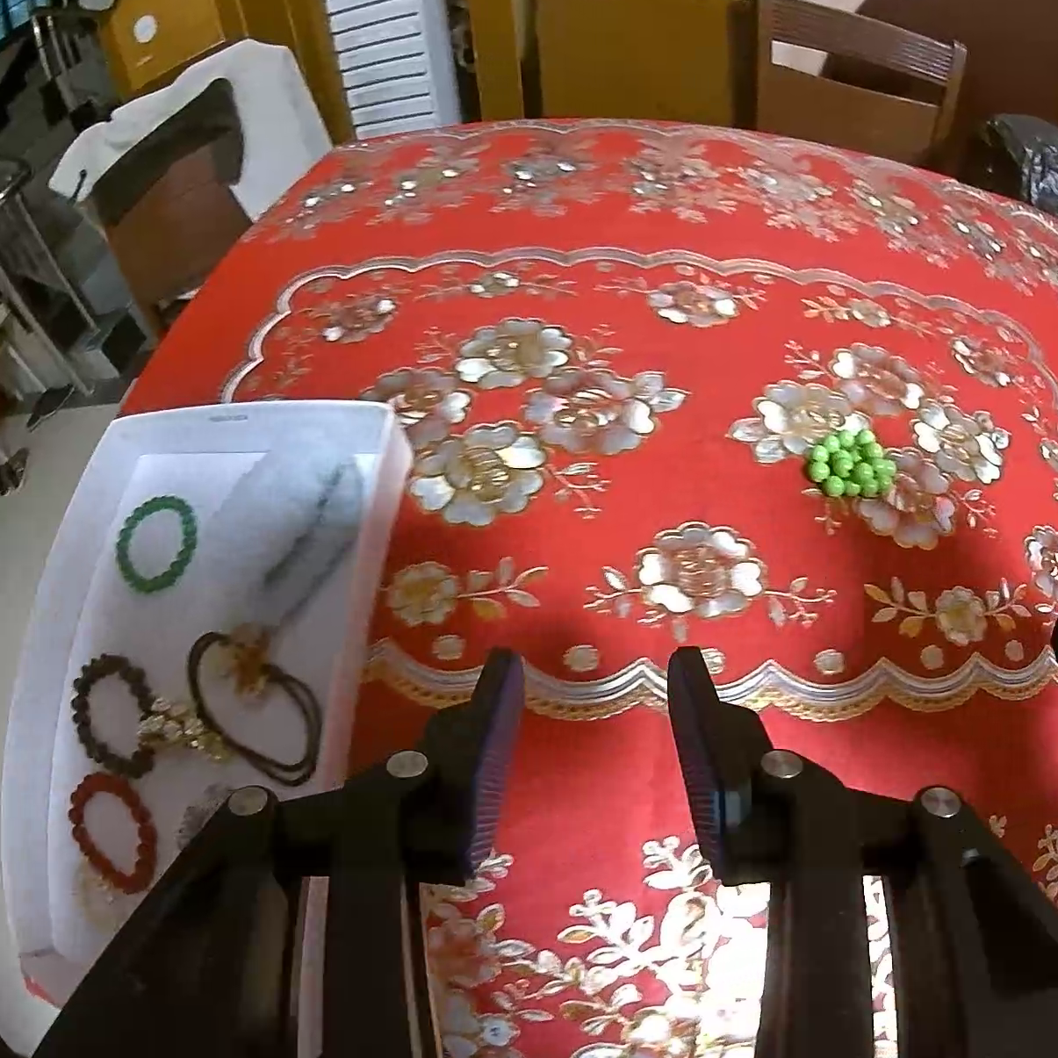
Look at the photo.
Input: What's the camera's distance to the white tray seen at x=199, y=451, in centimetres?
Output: Around 24.1 centimetres.
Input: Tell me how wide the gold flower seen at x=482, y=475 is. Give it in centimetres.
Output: Around 6.1 centimetres.
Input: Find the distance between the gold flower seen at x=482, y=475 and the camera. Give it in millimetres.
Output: Around 237 millimetres.
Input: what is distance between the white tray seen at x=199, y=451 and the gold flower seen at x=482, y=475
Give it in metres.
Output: Around 0.173 metres.
